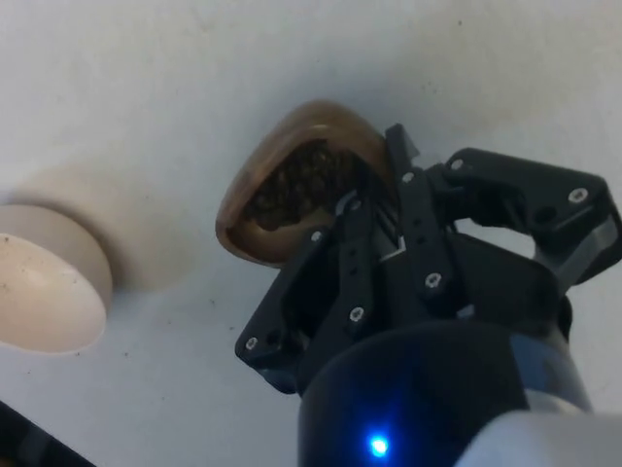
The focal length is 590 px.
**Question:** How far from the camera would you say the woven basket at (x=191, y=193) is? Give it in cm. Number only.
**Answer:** Woven basket not visible

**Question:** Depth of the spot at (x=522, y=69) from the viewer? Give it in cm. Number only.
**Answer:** 30.2

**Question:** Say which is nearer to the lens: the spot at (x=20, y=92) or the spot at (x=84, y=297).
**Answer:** spot at (x=20, y=92)

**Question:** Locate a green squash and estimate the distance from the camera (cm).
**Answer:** Green squash not found

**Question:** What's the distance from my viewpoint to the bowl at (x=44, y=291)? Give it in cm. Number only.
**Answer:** 44.9

